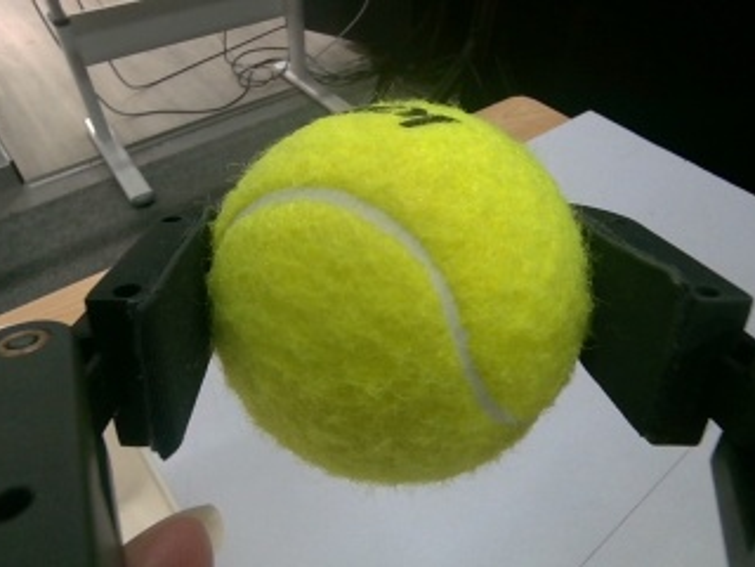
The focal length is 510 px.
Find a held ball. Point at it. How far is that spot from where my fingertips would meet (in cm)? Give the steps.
Where the fingertips would meet: pixel (378, 261), depth ≈ 10.8 cm
Held ball: pixel (399, 289), depth ≈ 7.7 cm
Ahead = object depth - fingertip depth = 7.7 - 10.8 = -3.1 cm
Right of the fingertips ≈ 0.2 cm
Down from the fingertips ≈ 0.5 cm
Total distance = sqrt(ahead^2 + right^2 + down^2) = sqrt((-3.1)^2 + 0.2^2 + 0.5^2) = 3.1 cm
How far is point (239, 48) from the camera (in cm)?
229.1
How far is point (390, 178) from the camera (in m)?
0.081
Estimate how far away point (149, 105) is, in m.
1.938
